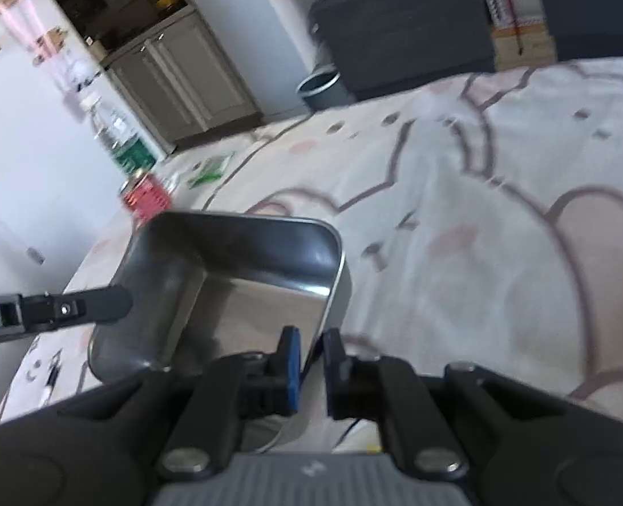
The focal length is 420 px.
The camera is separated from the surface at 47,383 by 523 millimeters.
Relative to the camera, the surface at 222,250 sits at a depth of 235 millimeters.
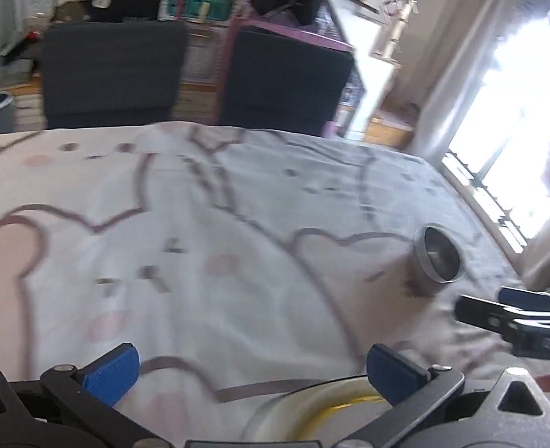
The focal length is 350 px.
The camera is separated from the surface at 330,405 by 231 millimeters.
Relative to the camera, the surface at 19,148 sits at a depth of 419 millimeters.
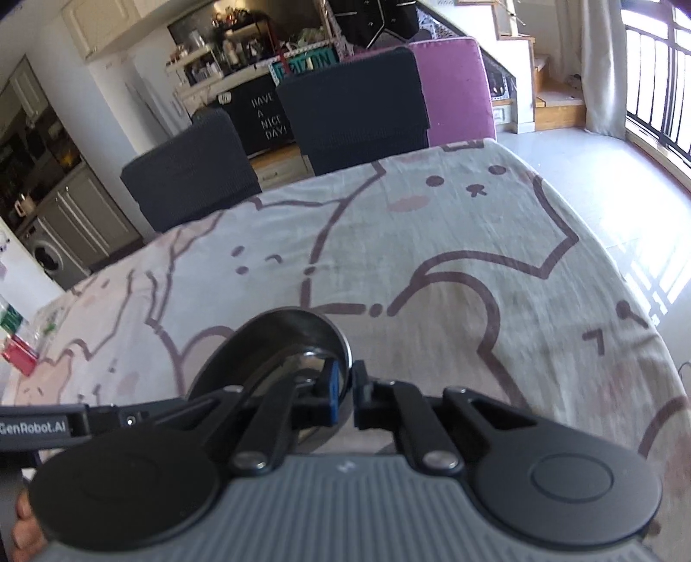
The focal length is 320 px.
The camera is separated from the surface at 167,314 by 404 millimeters.
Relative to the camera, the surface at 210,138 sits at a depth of 774 millimeters.
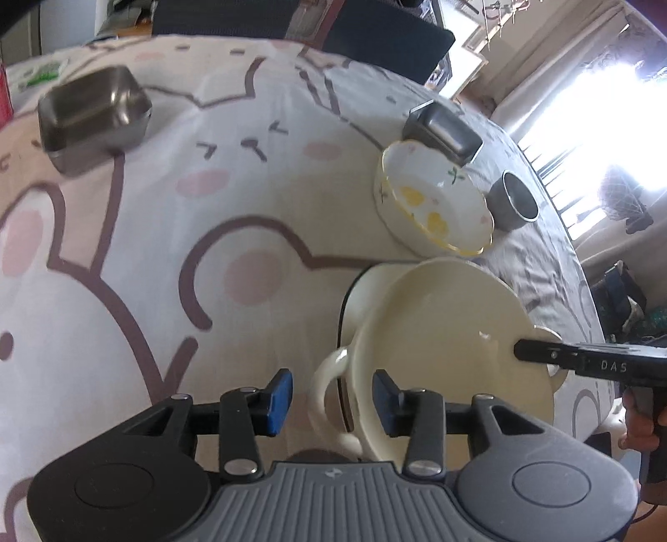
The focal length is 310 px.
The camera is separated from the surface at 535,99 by 1832 millimeters.
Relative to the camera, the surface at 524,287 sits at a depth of 378 millimeters.
